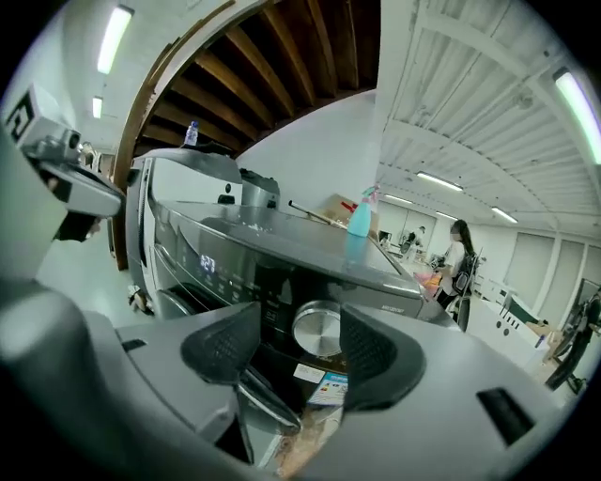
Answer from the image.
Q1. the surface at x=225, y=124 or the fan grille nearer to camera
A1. no fan grille in view

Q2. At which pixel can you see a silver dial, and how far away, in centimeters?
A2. x=318, y=331, 13.2cm

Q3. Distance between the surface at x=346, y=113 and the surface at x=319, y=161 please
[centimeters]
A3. 69.1cm

